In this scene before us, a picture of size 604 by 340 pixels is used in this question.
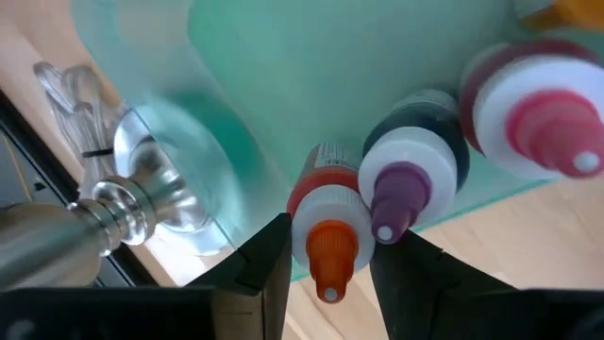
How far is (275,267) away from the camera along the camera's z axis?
0.071 m

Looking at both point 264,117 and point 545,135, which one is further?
point 264,117

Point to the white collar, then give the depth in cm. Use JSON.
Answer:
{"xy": [329, 212], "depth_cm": 8.8}

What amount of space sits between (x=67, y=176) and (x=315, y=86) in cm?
32.7

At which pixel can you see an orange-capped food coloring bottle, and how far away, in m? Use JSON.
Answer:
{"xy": [325, 240], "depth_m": 0.083}

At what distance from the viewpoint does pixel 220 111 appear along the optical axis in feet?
0.723

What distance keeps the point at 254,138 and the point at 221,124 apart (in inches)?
1.04

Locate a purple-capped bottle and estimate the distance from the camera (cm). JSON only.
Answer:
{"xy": [404, 184], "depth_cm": 7.6}

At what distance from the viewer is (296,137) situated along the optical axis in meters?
0.213

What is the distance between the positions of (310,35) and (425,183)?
0.139 m

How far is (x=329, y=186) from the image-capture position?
0.096m

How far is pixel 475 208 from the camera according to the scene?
175mm

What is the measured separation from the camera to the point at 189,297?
1.39 inches

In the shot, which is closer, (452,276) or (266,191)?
(452,276)

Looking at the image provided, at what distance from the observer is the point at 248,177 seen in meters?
0.217

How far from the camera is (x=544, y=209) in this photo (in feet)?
0.524

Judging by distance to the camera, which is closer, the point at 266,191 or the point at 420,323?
the point at 420,323

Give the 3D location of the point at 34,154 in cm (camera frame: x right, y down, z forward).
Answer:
(-31.0, -2.2, 34.7)

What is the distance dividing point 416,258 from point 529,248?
144mm

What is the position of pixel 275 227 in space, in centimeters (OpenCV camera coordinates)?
(-0.9, 1.6, 9.0)
